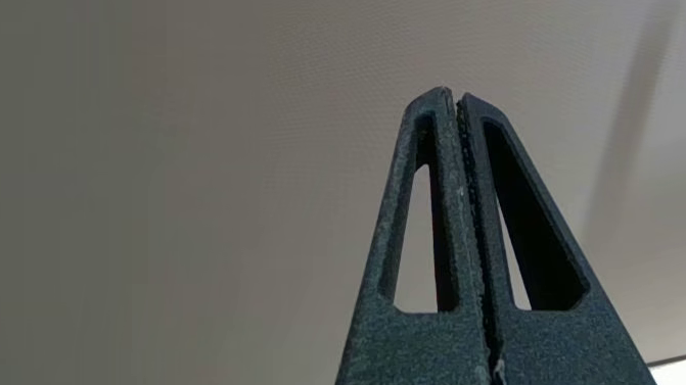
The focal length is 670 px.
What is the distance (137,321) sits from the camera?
2.153ft

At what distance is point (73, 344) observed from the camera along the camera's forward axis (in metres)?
0.673

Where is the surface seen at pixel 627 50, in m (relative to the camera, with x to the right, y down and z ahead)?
(0.220, -0.110, 0.493)

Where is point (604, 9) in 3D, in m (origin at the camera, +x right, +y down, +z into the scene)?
(0.192, -0.134, 0.465)

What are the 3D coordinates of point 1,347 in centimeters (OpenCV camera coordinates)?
(-31.9, 14.4, 66.4)

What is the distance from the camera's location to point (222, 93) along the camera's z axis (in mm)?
484

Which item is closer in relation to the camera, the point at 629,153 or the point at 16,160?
the point at 16,160

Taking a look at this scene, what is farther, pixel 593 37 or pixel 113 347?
pixel 113 347

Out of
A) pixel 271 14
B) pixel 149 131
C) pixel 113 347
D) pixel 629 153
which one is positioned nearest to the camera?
pixel 271 14

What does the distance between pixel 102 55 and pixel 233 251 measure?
217mm

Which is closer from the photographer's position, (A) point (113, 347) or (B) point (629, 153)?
(B) point (629, 153)

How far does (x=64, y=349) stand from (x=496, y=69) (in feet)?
1.604

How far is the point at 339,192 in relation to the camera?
0.564 metres

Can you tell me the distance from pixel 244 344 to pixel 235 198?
0.209 metres

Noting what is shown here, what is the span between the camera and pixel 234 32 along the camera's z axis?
449 millimetres

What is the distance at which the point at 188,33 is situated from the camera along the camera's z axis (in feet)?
1.464

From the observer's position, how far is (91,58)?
453 mm

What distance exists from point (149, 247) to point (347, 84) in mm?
231

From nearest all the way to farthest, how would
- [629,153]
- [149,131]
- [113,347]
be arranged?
[149,131], [629,153], [113,347]

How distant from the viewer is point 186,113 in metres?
0.492

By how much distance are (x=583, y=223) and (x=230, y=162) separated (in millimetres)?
339

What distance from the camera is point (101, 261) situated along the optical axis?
59.3 centimetres

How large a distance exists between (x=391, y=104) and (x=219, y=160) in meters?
0.141
